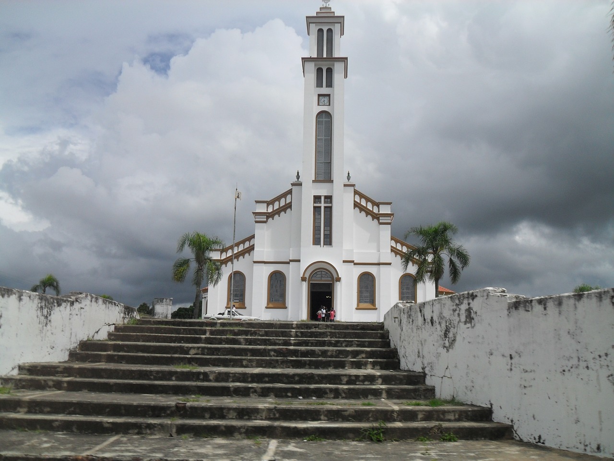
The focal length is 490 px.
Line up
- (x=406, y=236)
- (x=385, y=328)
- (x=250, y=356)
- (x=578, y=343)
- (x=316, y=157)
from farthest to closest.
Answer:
(x=316, y=157) → (x=406, y=236) → (x=385, y=328) → (x=250, y=356) → (x=578, y=343)

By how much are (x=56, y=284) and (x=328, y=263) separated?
22.1m

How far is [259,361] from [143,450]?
3386mm

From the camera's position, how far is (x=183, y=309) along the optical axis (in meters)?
50.1

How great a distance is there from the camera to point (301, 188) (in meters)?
28.0

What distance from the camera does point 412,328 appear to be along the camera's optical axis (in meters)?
8.77

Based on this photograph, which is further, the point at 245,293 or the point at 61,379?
the point at 245,293

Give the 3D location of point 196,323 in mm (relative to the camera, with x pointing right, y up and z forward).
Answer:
(-2413, -2026, 10617)

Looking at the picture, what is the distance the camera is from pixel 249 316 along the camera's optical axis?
25.4 meters

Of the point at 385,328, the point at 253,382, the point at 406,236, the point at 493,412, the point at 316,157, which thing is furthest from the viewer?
the point at 316,157

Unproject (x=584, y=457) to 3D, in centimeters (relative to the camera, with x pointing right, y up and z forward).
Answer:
(274, -225, 482)

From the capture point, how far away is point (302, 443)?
569 cm

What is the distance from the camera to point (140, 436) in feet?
19.0

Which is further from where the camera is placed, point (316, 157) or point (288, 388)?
point (316, 157)

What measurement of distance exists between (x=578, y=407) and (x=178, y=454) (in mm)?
4193

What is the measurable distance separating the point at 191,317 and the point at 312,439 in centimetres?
4016

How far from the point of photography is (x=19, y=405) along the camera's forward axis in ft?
20.8

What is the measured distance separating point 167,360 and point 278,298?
18.4 meters

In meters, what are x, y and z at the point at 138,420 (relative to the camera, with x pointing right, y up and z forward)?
(-2.05, -2.32, 5.94)

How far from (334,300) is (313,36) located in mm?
16182

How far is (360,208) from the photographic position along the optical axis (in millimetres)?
27938

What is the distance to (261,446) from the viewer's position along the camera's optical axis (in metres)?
5.51

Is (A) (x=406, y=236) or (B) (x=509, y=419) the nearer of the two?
(B) (x=509, y=419)
